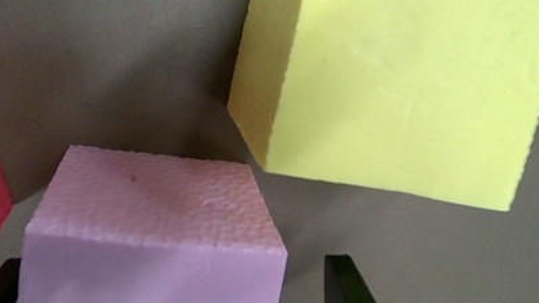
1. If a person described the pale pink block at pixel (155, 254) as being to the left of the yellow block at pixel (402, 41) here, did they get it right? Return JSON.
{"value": "yes"}
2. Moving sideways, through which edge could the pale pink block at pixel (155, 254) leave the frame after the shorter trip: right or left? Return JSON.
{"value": "left"}
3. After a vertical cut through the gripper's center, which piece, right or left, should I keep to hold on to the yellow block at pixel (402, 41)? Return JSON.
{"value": "right"}
